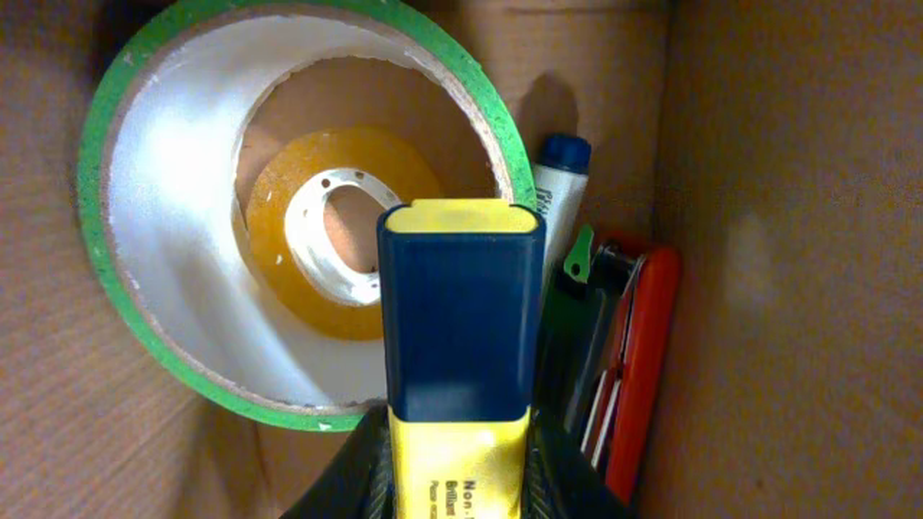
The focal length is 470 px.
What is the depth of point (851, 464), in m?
0.070
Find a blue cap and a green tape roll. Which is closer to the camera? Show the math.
Blue cap: at (566, 149), depth ≈ 11.9 cm
Green tape roll: at (411, 26), depth ≈ 8.1 cm
Depths: 8.1 < 11.9
Closer: green tape roll
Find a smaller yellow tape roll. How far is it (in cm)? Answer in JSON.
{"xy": [364, 149], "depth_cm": 12.3}
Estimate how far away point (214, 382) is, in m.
0.104
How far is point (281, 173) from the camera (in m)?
0.124
